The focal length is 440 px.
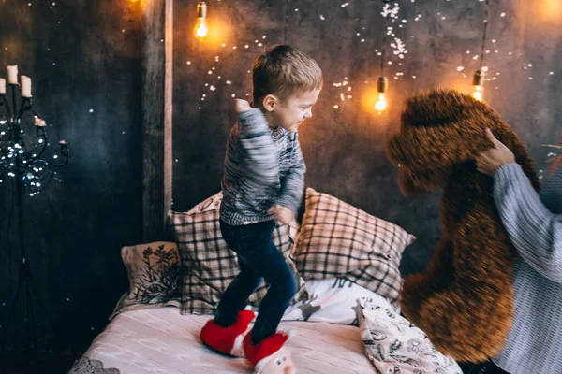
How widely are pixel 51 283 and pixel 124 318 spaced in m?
1.05

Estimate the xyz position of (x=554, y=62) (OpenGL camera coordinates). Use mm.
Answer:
(1527, 699, -2443)

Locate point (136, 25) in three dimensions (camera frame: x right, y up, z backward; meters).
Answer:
(-0.84, 0.94, -2.54)

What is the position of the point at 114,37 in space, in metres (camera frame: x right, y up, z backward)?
(-0.97, 0.88, -2.56)

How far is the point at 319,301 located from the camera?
7.14 ft

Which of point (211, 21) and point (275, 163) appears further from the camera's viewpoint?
point (211, 21)

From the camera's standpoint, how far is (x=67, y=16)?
2559 millimetres

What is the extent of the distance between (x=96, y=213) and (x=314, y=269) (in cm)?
142

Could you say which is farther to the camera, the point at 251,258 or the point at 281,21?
the point at 281,21

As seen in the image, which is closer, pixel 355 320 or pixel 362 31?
pixel 355 320

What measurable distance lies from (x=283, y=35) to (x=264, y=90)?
133 centimetres

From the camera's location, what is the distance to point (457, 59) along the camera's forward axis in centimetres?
249

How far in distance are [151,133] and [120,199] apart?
0.50 metres

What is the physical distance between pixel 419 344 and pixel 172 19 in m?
2.14

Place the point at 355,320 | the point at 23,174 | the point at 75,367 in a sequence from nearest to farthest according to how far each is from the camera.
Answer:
the point at 75,367 → the point at 355,320 → the point at 23,174

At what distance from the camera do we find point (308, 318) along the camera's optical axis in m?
2.10

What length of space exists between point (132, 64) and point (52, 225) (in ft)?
3.69

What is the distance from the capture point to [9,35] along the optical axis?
259 centimetres

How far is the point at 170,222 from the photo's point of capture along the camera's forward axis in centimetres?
226

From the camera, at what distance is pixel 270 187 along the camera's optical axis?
146 centimetres

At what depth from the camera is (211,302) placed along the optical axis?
2123mm

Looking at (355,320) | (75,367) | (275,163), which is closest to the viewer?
(275,163)

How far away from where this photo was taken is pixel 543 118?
2.50m
